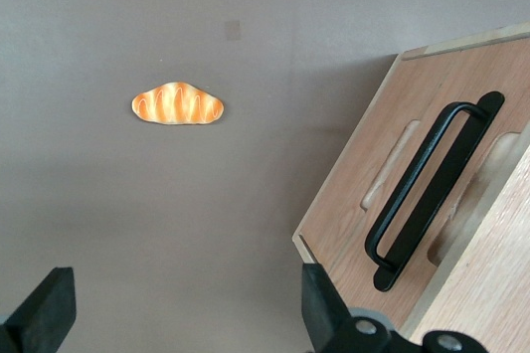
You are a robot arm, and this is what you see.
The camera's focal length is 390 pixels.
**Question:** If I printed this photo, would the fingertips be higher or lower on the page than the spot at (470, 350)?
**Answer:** higher

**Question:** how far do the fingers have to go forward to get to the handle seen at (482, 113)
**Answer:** 7 inches

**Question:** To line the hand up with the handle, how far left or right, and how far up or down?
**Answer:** right 10 inches; up 1 inch

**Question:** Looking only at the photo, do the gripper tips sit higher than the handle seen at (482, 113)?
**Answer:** no

